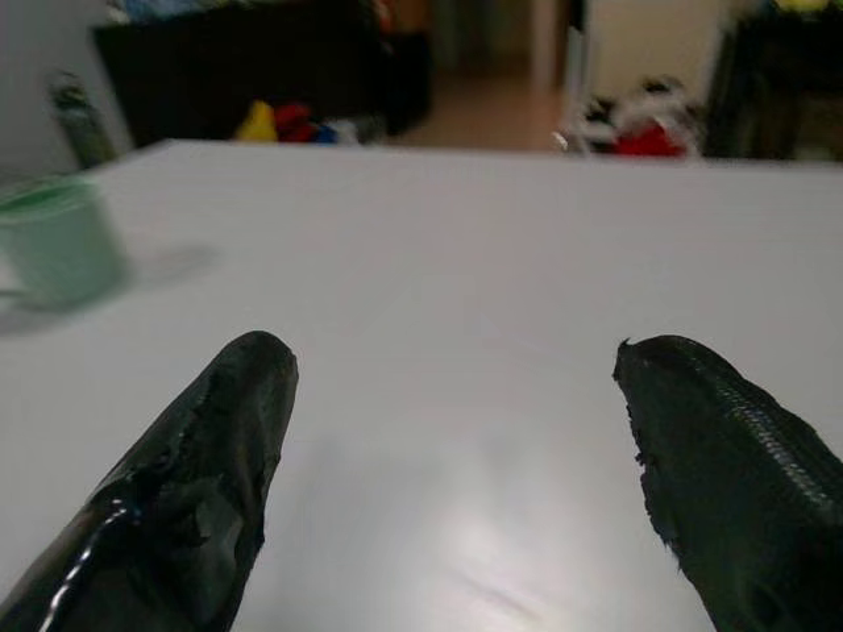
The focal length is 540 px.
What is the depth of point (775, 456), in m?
0.064
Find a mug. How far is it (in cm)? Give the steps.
Location: (53, 244)
Endpoints: (32, 183), (82, 302)
Size in pixels = sqrt((82 - 32)**2 + (302 - 183)**2) = 129 px
Physical size ~ 10.1 cm
Distance from the camera = focal length * physical size / size in pixels = 540 * 10.1 / 129 = 42.3 cm
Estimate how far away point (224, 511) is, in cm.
6.9
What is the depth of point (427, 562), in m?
0.206
